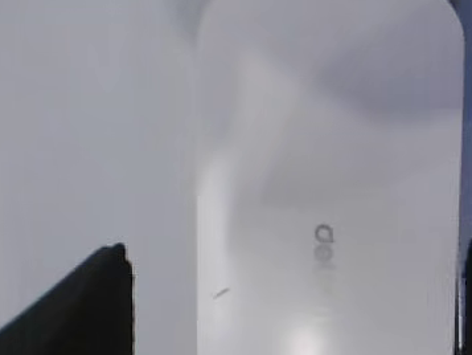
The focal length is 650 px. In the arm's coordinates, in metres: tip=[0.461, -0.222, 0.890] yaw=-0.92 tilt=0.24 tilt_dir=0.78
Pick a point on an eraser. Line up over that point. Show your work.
Eraser: pixel (331, 227)
Spot straight below the gripper: (295, 235)
Gap right in the image ≈ 0.008 m
Gap up in the image ≈ 0.003 m
Image right, in the arm's axes = (cos(yaw), sin(yaw)) = (cos(-0.92), sin(-0.92)) = (0.606, -0.796)
Image up, in the arm's axes = (-sin(yaw), cos(yaw)) = (0.796, 0.606)
Move = gap right × image right + gap up × image up = 0.008 × (0.606, -0.796) + 0.003 × (0.796, 0.606) = (0.007, -0.005) m
New position = tip + move = (0.461, -0.222) + (0.007, -0.005) = (0.468, -0.227) m
Length of the move = √(0.007² + (-0.005)²) = 0.009 m
Lined up before moving (within 0.02 m)? 0.009 < 0.02, so yes
